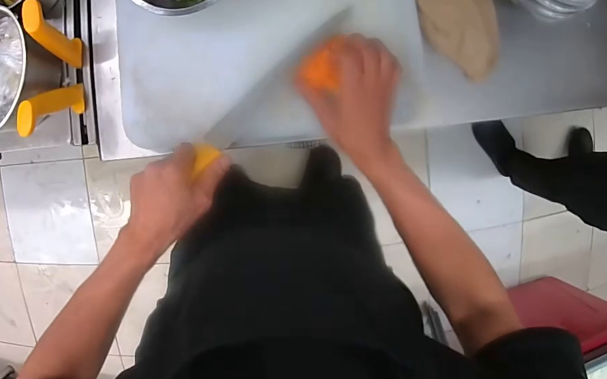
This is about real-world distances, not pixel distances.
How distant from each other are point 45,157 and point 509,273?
180.1 cm

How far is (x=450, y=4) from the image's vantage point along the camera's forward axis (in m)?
0.495

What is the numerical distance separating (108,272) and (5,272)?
4.823ft

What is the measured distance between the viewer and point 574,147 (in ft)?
4.567

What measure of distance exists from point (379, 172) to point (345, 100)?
90 mm

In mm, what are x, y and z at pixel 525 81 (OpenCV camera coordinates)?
(343, -150, 556)

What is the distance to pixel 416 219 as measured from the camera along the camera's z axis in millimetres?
435

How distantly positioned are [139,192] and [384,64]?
30.4 cm

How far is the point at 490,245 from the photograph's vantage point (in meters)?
1.454

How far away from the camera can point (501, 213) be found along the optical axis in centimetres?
138.8

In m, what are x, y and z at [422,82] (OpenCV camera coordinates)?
(0.161, -0.138, 0.530)

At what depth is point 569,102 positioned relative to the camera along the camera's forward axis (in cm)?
56.5

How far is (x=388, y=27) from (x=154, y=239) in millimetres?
383

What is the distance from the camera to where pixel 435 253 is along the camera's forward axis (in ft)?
1.382

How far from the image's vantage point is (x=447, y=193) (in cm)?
142.0

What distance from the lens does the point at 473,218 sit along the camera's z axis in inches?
56.06

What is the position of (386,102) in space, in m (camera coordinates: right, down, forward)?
(0.096, -0.098, 0.467)

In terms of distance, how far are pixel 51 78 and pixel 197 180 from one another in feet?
0.857
